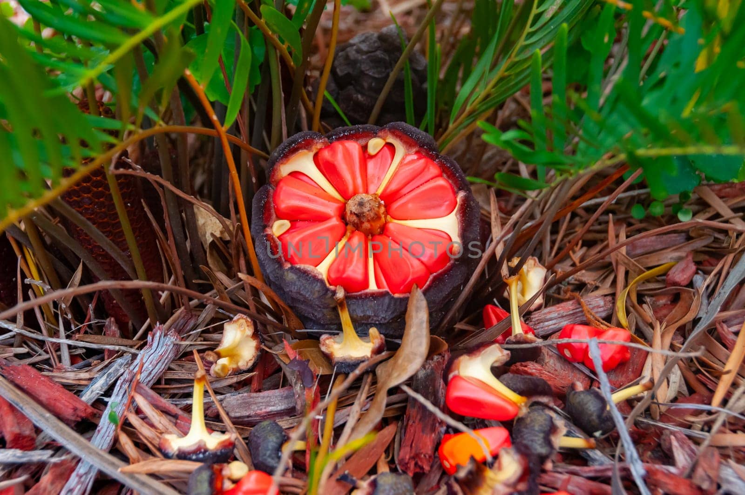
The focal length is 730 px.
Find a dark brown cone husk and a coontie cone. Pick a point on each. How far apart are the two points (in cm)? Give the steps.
Dark brown cone husk: at (111, 227), depth ≈ 21.8 cm
Coontie cone: at (365, 225), depth ≈ 20.1 cm
Offset across the image ≈ 7.6 cm
Depth offset = 21.8 - 20.1 = 1.7 cm
Distance = √(offset across the image² + depth offset²) = √(7.6² + 1.7²) = 7.8 cm
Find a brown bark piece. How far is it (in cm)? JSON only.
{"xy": [423, 419], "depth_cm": 18.7}
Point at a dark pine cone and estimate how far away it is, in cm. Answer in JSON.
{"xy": [370, 80], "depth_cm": 27.7}
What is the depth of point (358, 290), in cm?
19.6
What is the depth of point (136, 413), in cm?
19.5
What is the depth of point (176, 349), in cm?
21.2
